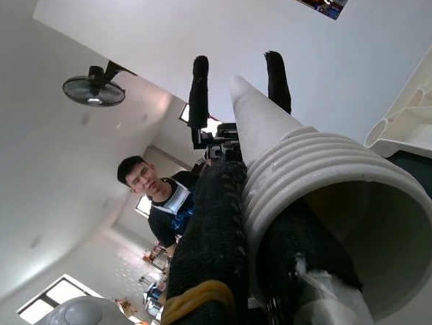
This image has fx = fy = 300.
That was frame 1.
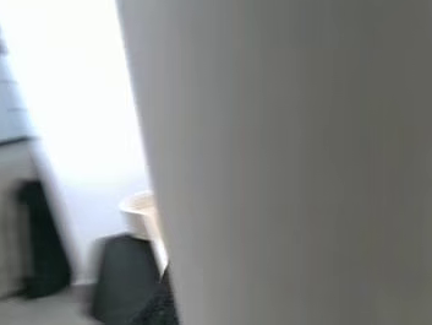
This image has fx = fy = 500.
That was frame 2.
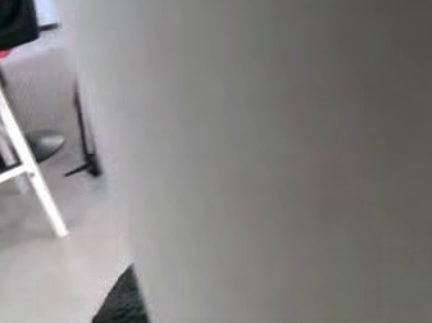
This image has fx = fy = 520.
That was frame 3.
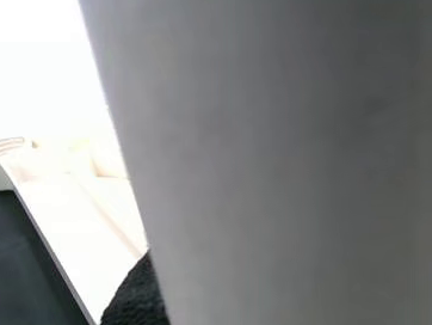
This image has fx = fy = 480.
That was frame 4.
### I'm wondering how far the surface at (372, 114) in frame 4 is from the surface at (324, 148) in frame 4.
6 millimetres

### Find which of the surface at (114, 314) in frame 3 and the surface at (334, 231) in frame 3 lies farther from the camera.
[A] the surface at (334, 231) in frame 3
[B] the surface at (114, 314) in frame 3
B

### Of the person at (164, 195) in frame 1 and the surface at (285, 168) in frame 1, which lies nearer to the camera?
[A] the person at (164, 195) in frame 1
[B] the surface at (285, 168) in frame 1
B

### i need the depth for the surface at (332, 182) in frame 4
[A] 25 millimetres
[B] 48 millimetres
B

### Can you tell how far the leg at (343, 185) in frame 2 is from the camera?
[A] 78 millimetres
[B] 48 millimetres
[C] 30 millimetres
B

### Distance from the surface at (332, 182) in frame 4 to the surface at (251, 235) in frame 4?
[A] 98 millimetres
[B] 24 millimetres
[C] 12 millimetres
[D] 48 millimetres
C

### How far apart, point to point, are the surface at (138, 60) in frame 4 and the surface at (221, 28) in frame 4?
11 millimetres

